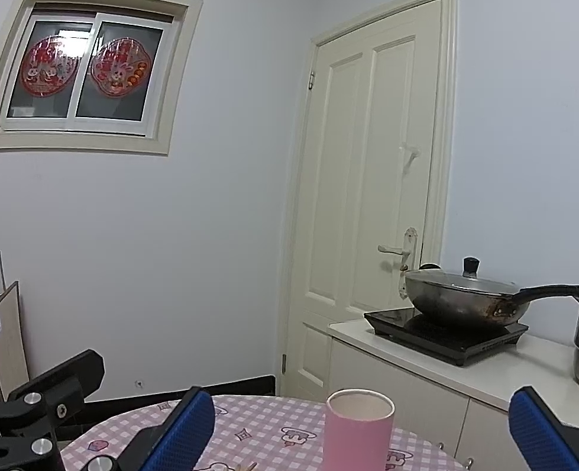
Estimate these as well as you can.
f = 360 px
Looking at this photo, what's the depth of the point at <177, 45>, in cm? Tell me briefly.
Its depth is about 157 centimeters.
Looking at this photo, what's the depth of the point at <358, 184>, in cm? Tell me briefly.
Its depth is about 149 centimeters.
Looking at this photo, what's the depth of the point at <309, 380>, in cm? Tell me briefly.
Its depth is about 170 centimeters.
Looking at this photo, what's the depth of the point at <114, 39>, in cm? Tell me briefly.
Its depth is about 149 centimeters.
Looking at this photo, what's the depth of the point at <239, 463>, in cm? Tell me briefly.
Its depth is about 40 centimeters.
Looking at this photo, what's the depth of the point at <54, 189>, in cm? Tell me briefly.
Its depth is about 137 centimeters.
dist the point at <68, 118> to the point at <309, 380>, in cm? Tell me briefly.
About 173 centimeters apart.
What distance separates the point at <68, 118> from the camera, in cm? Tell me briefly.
About 143 centimeters.
